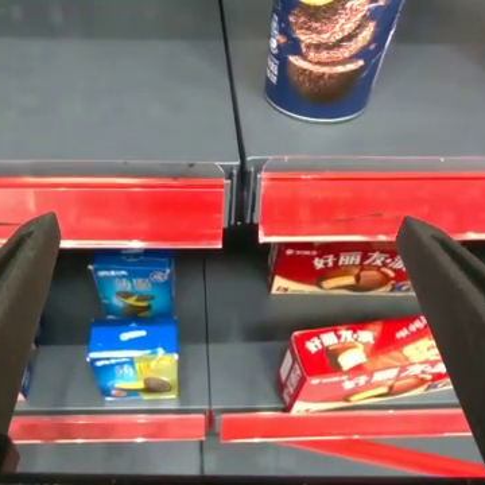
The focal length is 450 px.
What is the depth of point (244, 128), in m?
0.264
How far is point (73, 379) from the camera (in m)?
0.584
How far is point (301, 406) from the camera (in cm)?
54.3
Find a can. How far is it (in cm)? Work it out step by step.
Location: (332, 34)
Endpoints: (268, 61), (381, 61)
Apparent span = 381 − 268 = 113 px
Physical span ≈ 6.2 cm
Depth = focal length × physical span ÷ apparent span = 450 × 6.2 ÷ 113 = 24.7 cm
